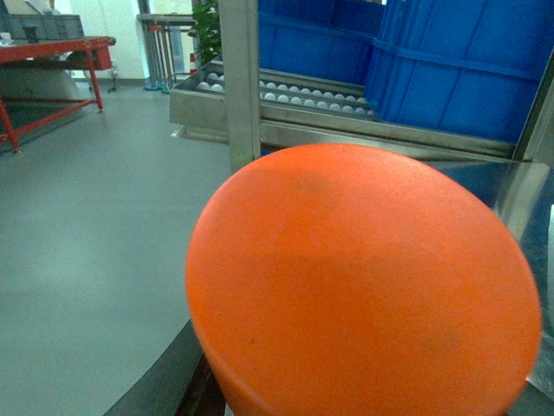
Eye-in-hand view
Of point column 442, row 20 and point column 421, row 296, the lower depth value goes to point column 421, row 296.
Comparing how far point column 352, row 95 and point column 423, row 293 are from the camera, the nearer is point column 423, row 293.
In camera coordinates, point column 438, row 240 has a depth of 6.8 centimetres.
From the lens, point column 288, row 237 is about 7.0 centimetres away.
